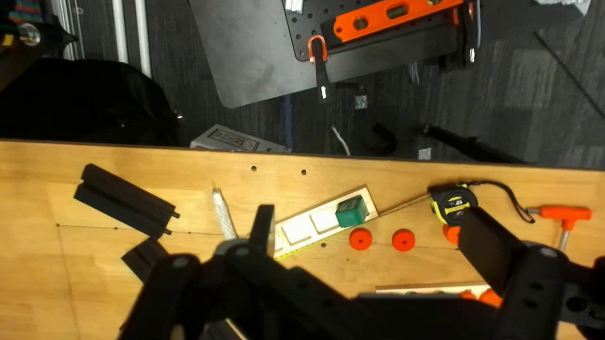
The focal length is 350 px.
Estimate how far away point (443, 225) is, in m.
0.565
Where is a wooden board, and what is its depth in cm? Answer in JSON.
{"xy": [70, 286], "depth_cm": 64.3}
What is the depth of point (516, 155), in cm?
151.1
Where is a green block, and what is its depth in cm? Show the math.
Position in the image: (351, 210)
Edge pixels: (336, 217), (366, 207)
Span in pixels = sqrt((366 - 336)^2 + (217 - 207)^2) = 32 px
Real span ≈ 5.0 cm
Depth = focal length * real span / span in pixels = 350 * 5.0 / 32 = 54.7 cm
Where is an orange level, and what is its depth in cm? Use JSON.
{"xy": [387, 13], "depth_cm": 52.5}
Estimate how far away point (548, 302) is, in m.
0.085
